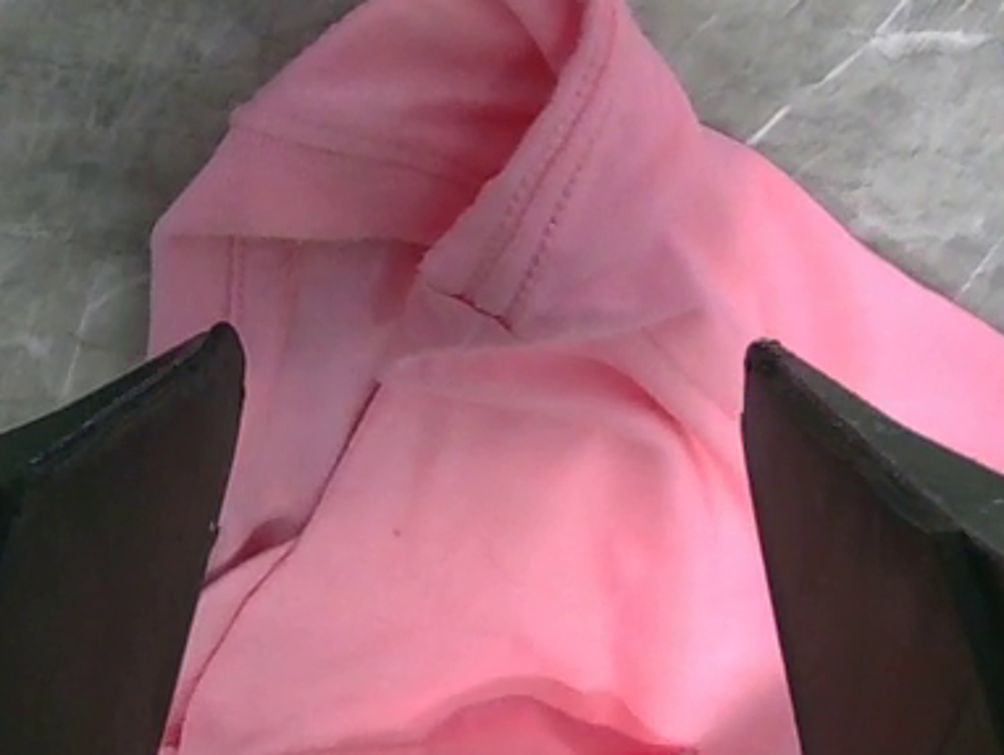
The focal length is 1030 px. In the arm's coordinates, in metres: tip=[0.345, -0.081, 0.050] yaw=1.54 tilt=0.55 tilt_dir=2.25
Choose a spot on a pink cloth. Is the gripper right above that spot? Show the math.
Pink cloth: pixel (484, 627)
Spot straight below the gripper: (394, 219)
Offset right in the picture ≈ 0.012 m
Offset up in the picture ≈ -0.110 m
Picture right, in the arm's axes = (cos(yaw), sin(yaw)) = (cos(1.54), sin(1.54)) = (0.031, 1.000)
Picture up, in the arm's axes = (-sin(yaw), cos(yaw)) = (-1.000, 0.031)
Move = offset right × picture right + offset up × picture up = 0.012 × (0.031, 1.000) + (-0.110) × (-1.000, 0.031) = (0.110, 0.009) m
New position = tip + move = (0.345, -0.081) + (0.110, 0.009) = (0.455, -0.072) m
Distance to move = √(0.110² + 0.009²) = 0.110 m
Lined up (within 0.02 m)? 0.110 ≥ 0.02, so no
